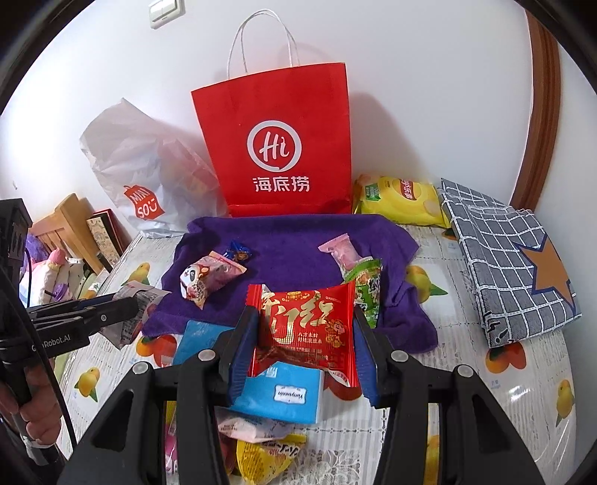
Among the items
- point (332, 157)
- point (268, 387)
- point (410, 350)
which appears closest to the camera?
point (268, 387)

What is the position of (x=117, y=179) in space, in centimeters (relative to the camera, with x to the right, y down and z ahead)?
(-34.6, -13.9, 30.7)

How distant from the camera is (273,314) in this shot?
107 mm

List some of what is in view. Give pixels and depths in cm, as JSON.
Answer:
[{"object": "red foil snack packet", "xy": [306, 328], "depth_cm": 10.0}, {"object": "red paper bag", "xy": [280, 141], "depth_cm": 30.5}, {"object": "purple towel", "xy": [298, 238], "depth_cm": 38.7}, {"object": "pink candy", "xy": [341, 253], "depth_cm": 32.2}, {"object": "blue tissue pack", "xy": [283, 395], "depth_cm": 16.9}, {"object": "panda-print snack", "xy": [205, 279], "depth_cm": 28.8}]

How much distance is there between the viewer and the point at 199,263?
0.310 metres

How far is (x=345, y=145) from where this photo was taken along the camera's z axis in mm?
292

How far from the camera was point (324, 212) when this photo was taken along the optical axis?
0.379 metres

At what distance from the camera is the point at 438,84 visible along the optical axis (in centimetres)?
28.9

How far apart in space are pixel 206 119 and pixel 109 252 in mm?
754

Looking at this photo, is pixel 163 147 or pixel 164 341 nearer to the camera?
pixel 164 341

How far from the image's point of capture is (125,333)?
148 mm

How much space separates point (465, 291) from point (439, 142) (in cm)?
30.5

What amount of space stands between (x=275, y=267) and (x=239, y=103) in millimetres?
253

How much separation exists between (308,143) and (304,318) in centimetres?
27.2

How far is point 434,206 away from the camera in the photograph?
373 millimetres

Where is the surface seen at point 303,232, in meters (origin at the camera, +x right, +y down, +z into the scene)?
(0.000, -0.036, 0.390)

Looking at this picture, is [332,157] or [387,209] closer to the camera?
[332,157]

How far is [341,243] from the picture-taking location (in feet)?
1.113
